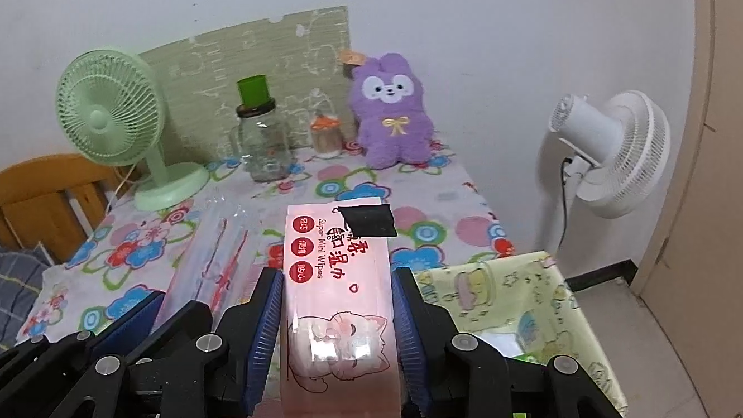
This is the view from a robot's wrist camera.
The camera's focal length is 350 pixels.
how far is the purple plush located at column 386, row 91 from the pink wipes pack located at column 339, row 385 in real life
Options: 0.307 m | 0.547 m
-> 0.547 m
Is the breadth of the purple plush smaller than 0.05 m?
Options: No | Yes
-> No
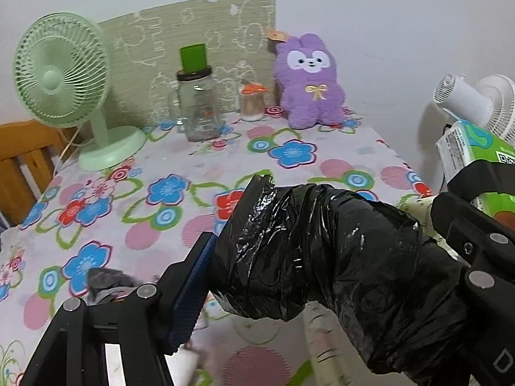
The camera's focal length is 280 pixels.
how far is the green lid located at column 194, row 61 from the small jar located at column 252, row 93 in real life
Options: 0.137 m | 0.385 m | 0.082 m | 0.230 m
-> 0.137 m
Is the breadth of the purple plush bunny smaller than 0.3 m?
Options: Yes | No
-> Yes
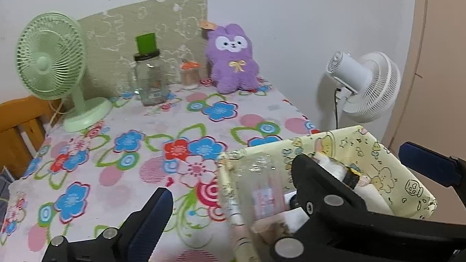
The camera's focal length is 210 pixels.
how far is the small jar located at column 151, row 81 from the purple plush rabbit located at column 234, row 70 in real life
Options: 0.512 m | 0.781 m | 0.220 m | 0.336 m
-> 0.220 m
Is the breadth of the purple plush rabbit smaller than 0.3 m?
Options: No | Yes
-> Yes
